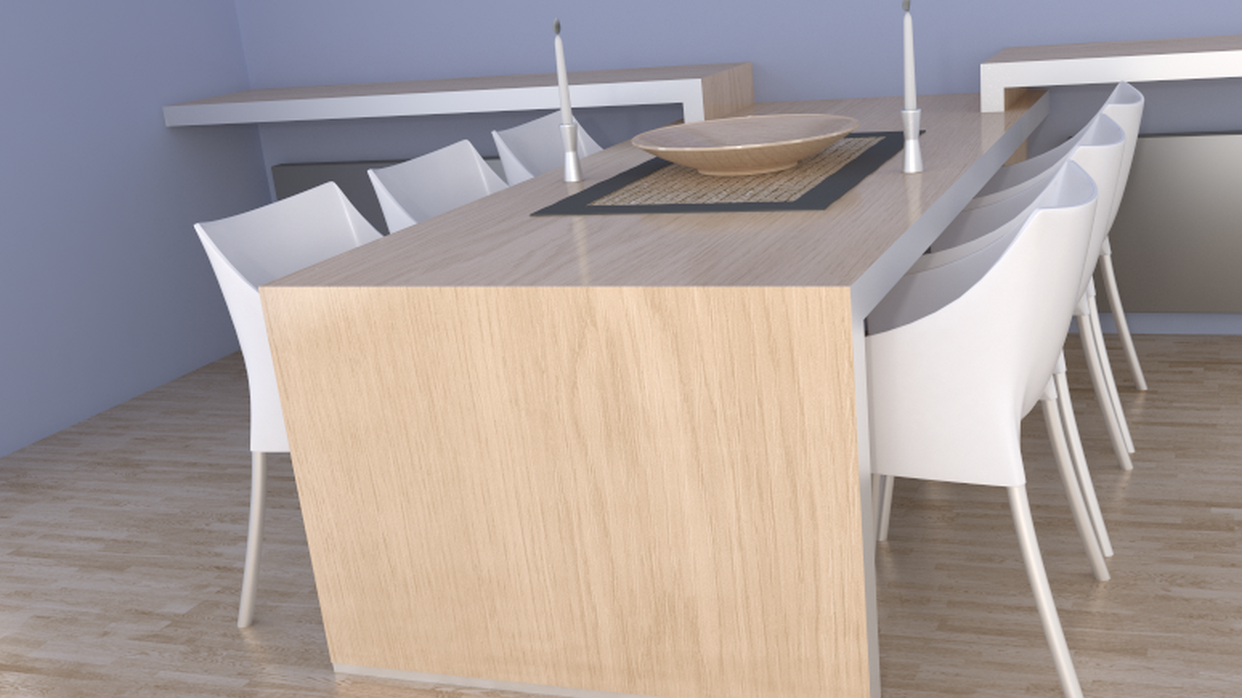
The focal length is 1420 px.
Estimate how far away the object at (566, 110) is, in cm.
309.6
